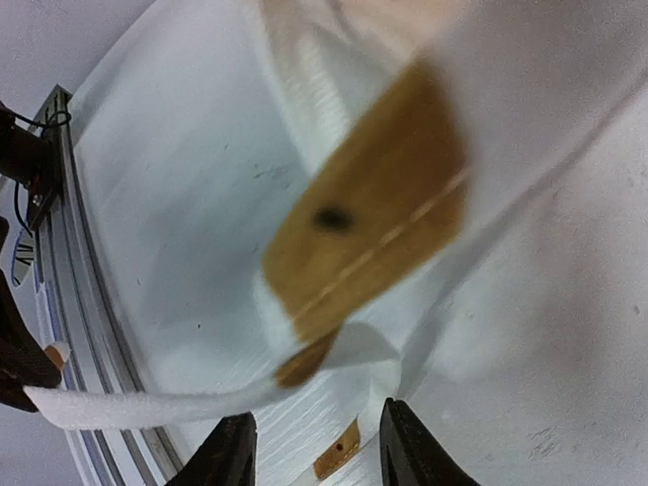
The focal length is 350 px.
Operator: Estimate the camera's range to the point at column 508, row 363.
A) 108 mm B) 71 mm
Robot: A
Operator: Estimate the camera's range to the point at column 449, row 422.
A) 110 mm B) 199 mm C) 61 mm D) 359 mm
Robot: A
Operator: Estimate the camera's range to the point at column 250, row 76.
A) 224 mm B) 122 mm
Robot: A
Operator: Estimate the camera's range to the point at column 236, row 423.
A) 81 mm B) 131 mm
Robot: A
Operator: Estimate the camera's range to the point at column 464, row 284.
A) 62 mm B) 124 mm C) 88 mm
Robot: B
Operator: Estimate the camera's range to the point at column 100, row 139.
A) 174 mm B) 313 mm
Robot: B
